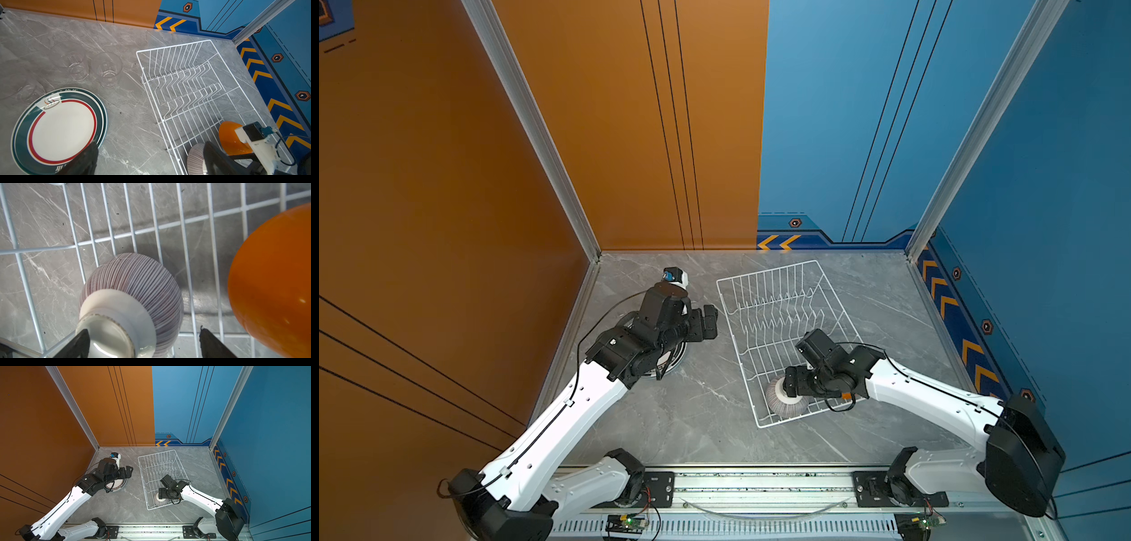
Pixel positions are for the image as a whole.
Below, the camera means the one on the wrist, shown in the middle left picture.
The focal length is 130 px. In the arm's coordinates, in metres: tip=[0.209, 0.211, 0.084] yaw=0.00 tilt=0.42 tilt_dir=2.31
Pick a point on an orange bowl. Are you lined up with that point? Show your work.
Orange bowl: at (283, 287)
Going straight down, the gripper lands at: (143, 335)
Error right in the picture ≈ 0.084 m
Error up in the picture ≈ 0.040 m
Picture right, in the arm's axes = (cos(yaw), sin(yaw)) = (cos(0.00), sin(0.00)) = (1.000, 0.000)
Picture up, in the arm's axes = (-sin(yaw), cos(yaw)) = (0.000, 1.000)
Move = error right · picture right + error up · picture up = 0.084 · (1.000, 0.000) + 0.040 · (0.000, 1.000) = (0.084, 0.040) m
Target = tip + move = (0.209, 0.211) + (0.084, 0.040) = (0.293, 0.251) m
Length of the move = √(0.084² + 0.040²) = 0.093 m
Lined up (within 0.02 m)? 0.093 ≥ 0.02, so no
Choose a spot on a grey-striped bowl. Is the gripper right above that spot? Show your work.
Grey-striped bowl: at (136, 275)
Going straight down, the gripper lands at: (143, 335)
Error right in the picture ≈ -0.010 m
Error up in the picture ≈ 0.039 m
Picture right, in the arm's axes = (cos(yaw), sin(yaw)) = (cos(0.00), sin(0.00)) = (1.000, 0.000)
Picture up, in the arm's axes = (-sin(yaw), cos(yaw)) = (0.000, 1.000)
Move = error right · picture right + error up · picture up = -0.010 · (1.000, 0.000) + 0.039 · (0.000, 1.000) = (-0.010, 0.039) m
Target = tip + move = (0.209, 0.211) + (-0.010, 0.039) = (0.199, 0.250) m
Length of the move = √((-0.010)² + 0.039²) = 0.040 m
Lined up (within 0.02 m)? 0.040 ≥ 0.02, so no
